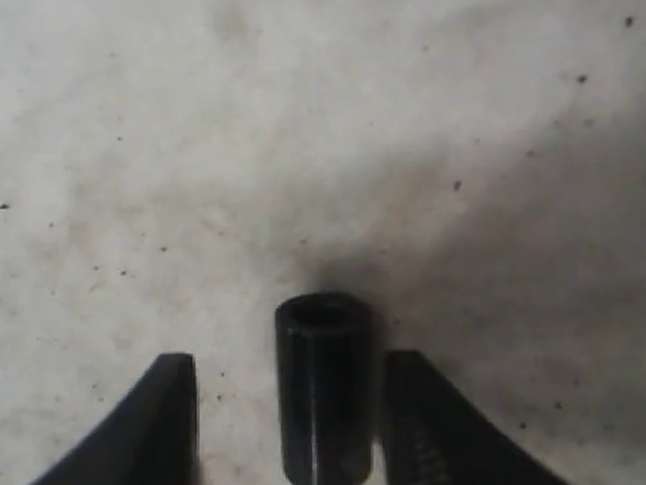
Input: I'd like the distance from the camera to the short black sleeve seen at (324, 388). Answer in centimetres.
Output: Approximately 12.5 centimetres.
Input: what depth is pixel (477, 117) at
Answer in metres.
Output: Approximately 0.117 metres.
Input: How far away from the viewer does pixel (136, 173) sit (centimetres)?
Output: Approximately 14.6 centimetres.
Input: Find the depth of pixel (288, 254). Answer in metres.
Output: Approximately 0.139 metres.
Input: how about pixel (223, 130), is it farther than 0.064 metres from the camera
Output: Yep.
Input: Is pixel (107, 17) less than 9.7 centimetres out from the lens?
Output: Nope.
